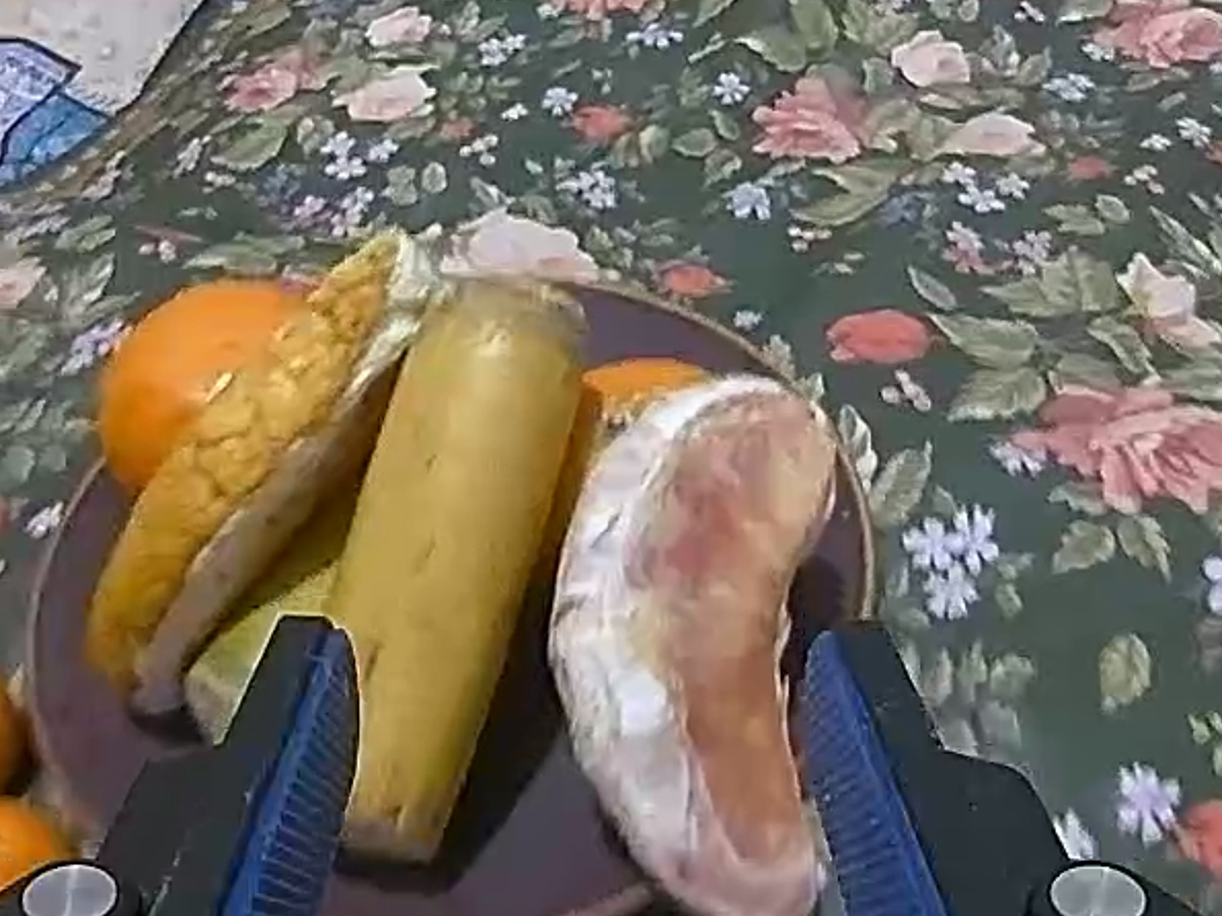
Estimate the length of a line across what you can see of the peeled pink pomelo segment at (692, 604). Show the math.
Real size: about 9.6 cm
Opposite edges: (684, 911), (698, 383)
Size in the image = sqrt((698 - 684)^2 + (911 - 383)^2) = 528 px
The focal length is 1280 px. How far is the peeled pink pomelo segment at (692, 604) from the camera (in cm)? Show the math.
Depth = focal length * real size / size in the image = 1280 * 9.6 / 528 = 23.3 cm
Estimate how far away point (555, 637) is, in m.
0.219
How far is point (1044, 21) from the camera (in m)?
0.515
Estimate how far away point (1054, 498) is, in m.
0.285
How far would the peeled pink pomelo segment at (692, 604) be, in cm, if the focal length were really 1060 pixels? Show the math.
Depth = focal length * real size / size in the image = 1060 * 9.6 / 528 = 19.3 cm
